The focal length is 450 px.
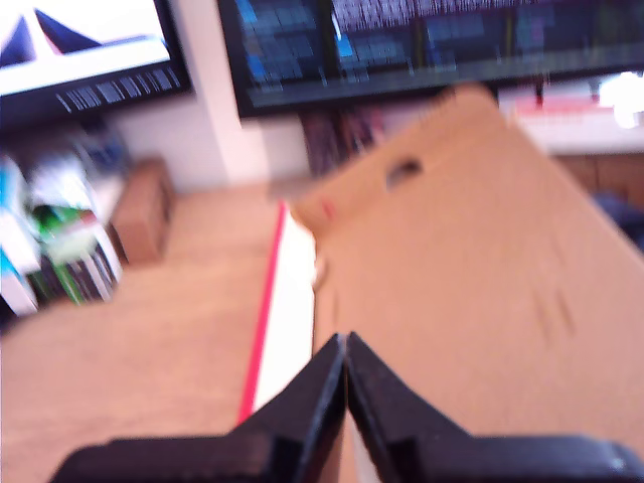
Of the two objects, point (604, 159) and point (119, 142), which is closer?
point (604, 159)

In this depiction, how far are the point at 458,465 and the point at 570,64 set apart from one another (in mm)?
468

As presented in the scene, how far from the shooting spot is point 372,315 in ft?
0.99

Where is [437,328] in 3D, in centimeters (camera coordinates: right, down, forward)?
(5.8, 4.4, 25.6)

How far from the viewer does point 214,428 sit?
295 mm

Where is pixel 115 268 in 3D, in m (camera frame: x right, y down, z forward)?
(-0.204, 0.016, 0.429)

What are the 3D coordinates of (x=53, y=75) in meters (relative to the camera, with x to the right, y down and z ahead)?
(-0.246, -0.155, 0.402)

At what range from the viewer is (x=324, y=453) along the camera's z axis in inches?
3.59

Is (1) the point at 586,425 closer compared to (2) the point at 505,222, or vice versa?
(1) the point at 586,425

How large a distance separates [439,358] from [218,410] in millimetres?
156

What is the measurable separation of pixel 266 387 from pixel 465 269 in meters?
0.14

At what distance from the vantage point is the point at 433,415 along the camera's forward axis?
0.09 metres

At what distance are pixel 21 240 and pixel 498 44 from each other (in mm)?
440

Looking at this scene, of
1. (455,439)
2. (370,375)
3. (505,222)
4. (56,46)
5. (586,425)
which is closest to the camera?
(455,439)

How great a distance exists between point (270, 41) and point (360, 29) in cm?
8.0

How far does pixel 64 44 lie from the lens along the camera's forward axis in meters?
0.40

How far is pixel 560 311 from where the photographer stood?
0.21 meters

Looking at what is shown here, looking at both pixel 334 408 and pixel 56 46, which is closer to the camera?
pixel 334 408

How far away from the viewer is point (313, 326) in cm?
33.7

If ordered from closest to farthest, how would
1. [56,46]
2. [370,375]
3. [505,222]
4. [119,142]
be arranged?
[370,375]
[505,222]
[56,46]
[119,142]

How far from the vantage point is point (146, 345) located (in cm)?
36.2

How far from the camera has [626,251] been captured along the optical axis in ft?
0.70

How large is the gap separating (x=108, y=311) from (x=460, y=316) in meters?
0.31
